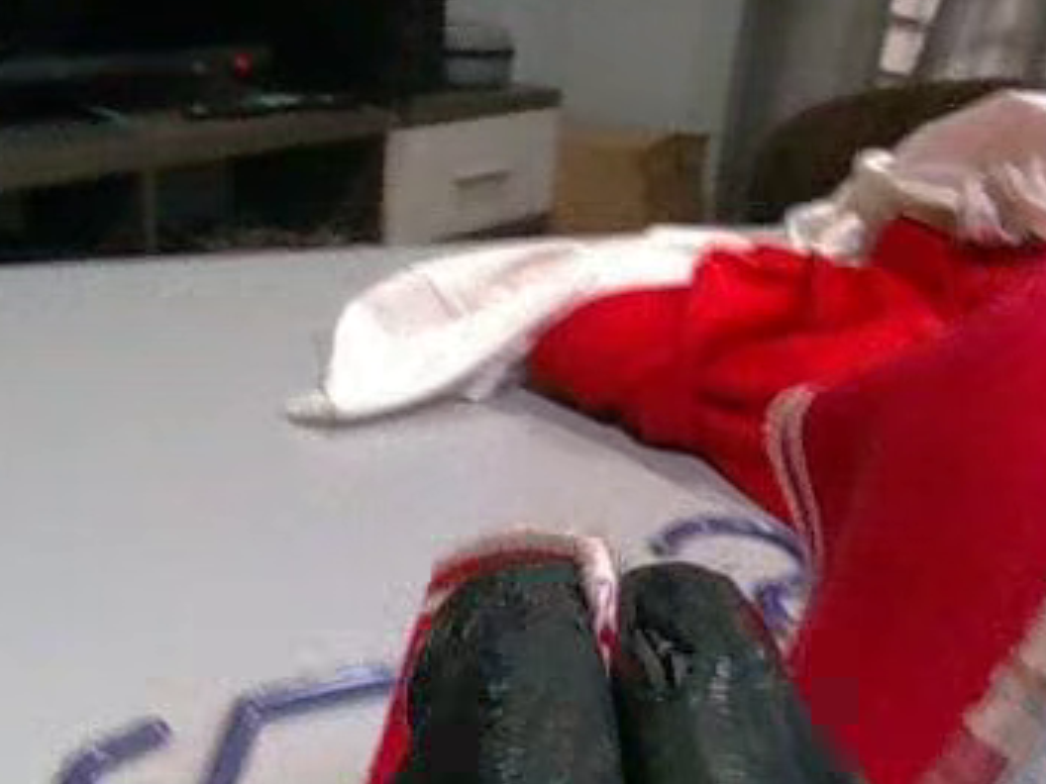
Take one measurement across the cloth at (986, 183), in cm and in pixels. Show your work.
Physical span ≈ 6.1 cm
Edges: (985, 242), (988, 97)
Span in pixels = √((988 − 985)² + (242 − 97)²) = 145 px
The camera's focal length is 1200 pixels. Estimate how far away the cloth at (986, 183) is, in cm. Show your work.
Depth = focal length × physical span ÷ span in pixels = 1200 × 6.1 ÷ 145 = 50.5 cm
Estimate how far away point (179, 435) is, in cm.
47.0
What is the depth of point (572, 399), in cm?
51.0
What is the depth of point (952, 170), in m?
0.533
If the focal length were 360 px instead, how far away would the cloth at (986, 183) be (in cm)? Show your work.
Depth = focal length × physical span ÷ span in pixels = 360 × 6.1 ÷ 145 = 15.1 cm
